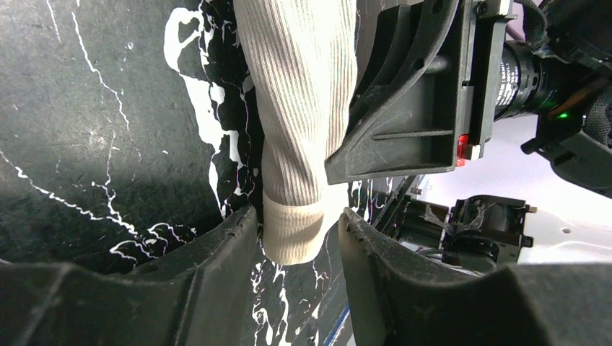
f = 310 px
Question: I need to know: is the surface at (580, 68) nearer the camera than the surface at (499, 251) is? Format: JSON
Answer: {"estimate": true}

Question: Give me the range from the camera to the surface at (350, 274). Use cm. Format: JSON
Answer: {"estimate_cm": 10.6}

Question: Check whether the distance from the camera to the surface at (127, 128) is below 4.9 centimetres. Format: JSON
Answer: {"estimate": false}

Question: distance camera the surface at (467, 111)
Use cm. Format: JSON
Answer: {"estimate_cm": 18.2}

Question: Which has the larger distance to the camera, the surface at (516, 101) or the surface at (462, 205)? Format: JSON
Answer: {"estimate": "surface at (462, 205)"}

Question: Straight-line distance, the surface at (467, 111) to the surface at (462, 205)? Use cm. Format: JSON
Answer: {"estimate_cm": 26.5}

